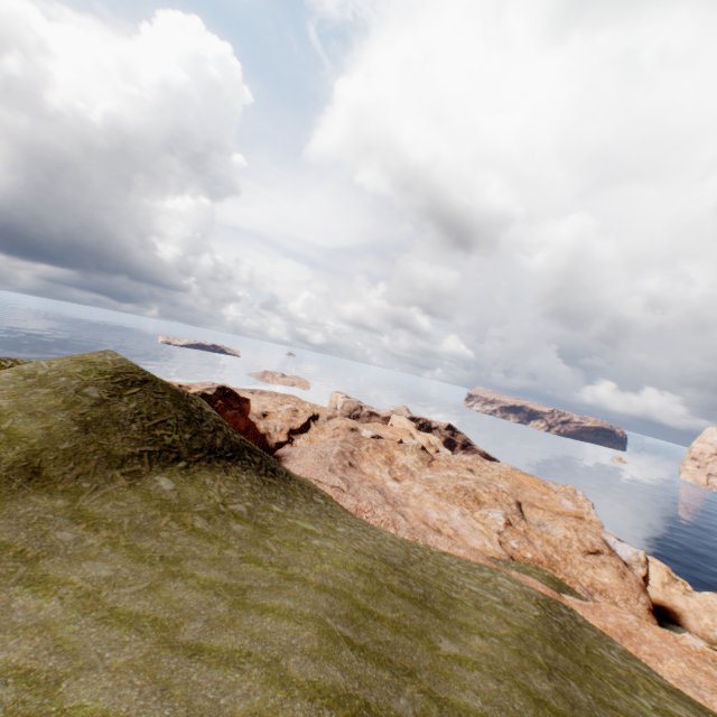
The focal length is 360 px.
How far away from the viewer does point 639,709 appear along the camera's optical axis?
14055 mm

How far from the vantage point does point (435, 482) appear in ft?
161

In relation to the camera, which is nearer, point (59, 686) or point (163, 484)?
point (59, 686)

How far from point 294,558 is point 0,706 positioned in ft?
37.1

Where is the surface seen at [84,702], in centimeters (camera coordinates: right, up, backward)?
(-472, -593, -617)

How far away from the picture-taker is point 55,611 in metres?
9.31

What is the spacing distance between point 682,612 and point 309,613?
4950cm

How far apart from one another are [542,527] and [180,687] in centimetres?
4463

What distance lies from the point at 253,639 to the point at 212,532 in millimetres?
8240

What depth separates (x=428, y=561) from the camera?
78.9 feet

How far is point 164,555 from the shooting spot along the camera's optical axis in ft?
44.9

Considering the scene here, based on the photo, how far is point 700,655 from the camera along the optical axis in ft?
69.2

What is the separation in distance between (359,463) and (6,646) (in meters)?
42.0

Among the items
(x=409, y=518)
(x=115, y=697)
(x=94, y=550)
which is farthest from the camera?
(x=409, y=518)

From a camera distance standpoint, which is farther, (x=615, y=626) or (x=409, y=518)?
(x=409, y=518)

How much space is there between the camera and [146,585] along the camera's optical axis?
452 inches

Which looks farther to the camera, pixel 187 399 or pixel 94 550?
pixel 187 399

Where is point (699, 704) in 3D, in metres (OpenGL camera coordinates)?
(16.50, -16.72, -17.34)

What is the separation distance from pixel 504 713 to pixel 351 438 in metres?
47.1

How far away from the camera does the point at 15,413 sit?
1772 centimetres

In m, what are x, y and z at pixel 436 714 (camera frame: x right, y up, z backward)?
(1.86, -8.50, -8.57)

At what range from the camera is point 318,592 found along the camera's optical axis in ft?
44.7

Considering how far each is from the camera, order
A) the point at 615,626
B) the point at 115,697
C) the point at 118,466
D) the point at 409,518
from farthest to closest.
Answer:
the point at 409,518, the point at 615,626, the point at 118,466, the point at 115,697
